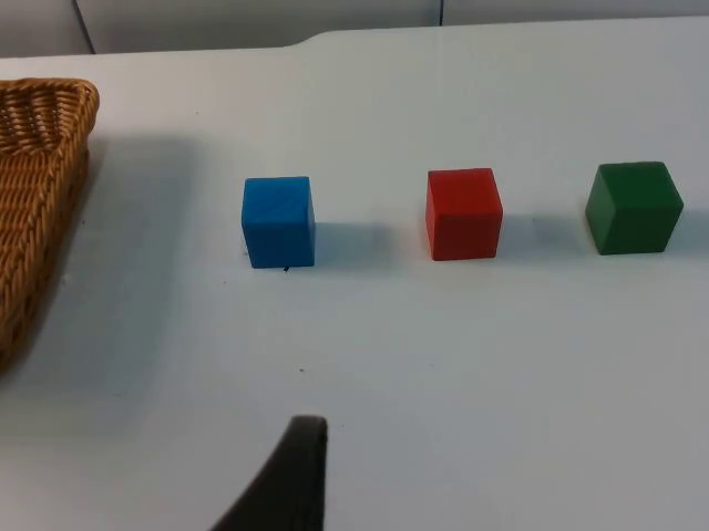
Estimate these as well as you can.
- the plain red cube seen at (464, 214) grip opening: 5.9 cm
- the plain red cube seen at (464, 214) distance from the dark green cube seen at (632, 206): 11.9 cm
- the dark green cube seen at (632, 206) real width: 7.4 cm
